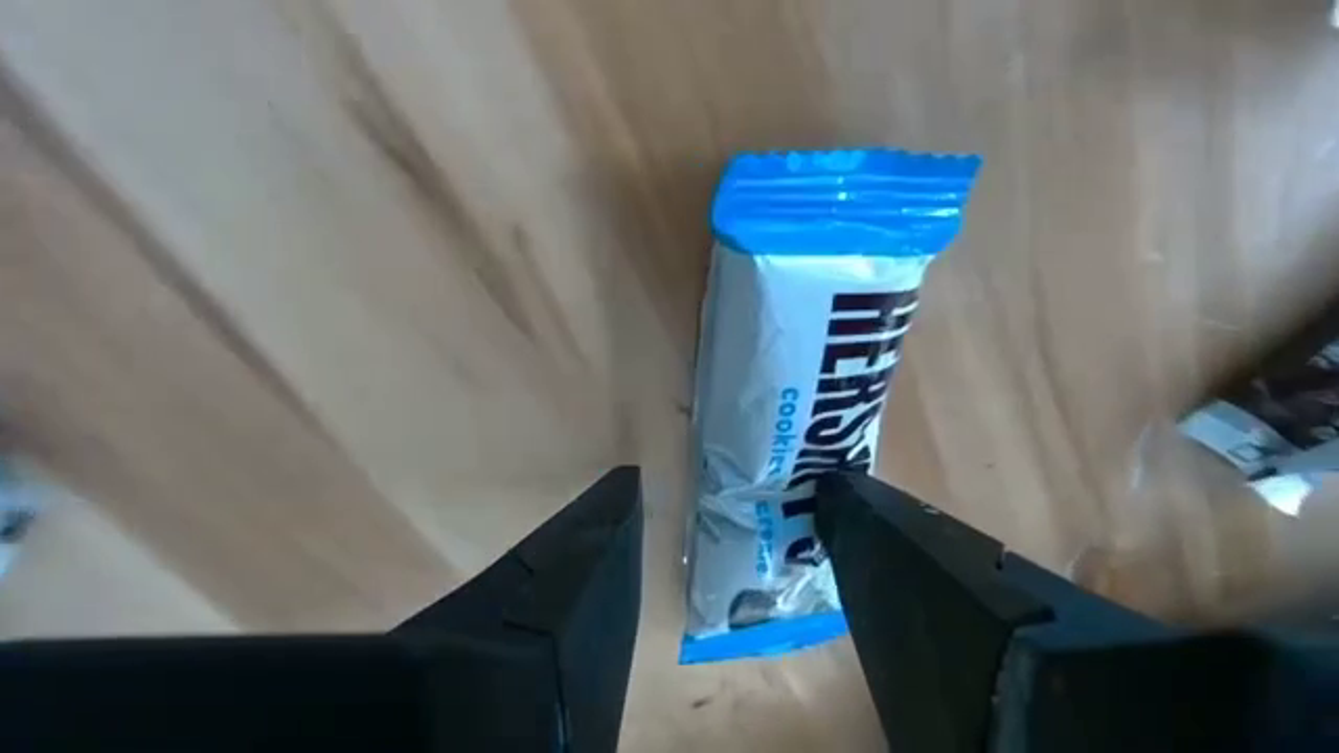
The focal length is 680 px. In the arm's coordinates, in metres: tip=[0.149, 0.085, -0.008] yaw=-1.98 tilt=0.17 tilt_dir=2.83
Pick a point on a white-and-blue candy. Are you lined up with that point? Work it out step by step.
White-and-blue candy: at (743, 586)
Going straight down, the gripper lands at: (748, 492)
Offset right in the picture ~ 0.000 m
Offset up in the picture ~ -0.014 m
Picture right, in the arm's axes = (cos(yaw), sin(yaw)) = (cos(-1.98), sin(-1.98)) = (-0.398, -0.917)
Picture up, in the arm's axes = (-sin(yaw), cos(yaw)) = (0.917, -0.398)
Move = offset right * picture right + offset up * picture up = 0.000 * (-0.398, -0.917) + (-0.014) * (0.917, -0.398) = (-0.013, 0.006) m
Target = tip + move = (0.149, 0.085) + (-0.013, 0.006) = (0.136, 0.091) m
Distance to move = sqrt((-0.013)**2 + 0.006**2) = 0.014 m
Lined up (within 0.02 m)? 0.014 < 0.02, so yes
